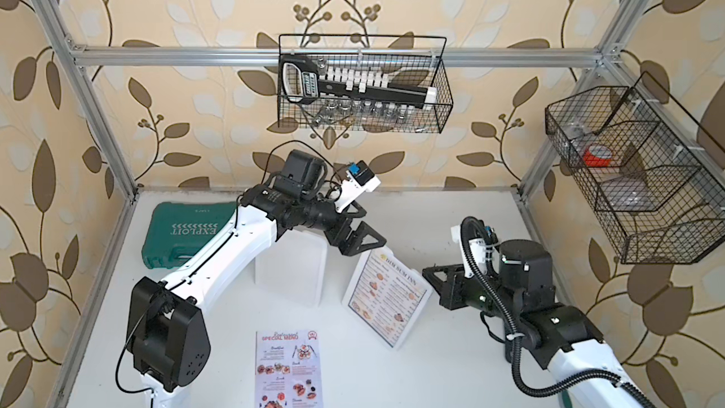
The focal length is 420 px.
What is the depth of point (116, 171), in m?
1.199
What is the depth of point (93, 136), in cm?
107.8
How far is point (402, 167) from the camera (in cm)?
119.4
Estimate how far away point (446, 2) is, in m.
0.857
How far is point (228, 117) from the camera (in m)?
1.065
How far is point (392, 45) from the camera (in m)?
0.924
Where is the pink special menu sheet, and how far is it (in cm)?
(288, 378), 88.1 cm
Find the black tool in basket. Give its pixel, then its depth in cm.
(301, 78), 86.1 cm
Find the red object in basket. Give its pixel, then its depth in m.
(596, 155), 0.819 m
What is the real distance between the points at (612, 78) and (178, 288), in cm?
100.0
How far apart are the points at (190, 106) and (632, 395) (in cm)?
100.8
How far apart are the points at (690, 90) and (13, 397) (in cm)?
136.6
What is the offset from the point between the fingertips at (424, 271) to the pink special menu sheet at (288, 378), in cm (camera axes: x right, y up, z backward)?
-25.7, -23.7, -10.6
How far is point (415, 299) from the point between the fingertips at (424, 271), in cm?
7.0
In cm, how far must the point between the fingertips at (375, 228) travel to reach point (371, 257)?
9.0
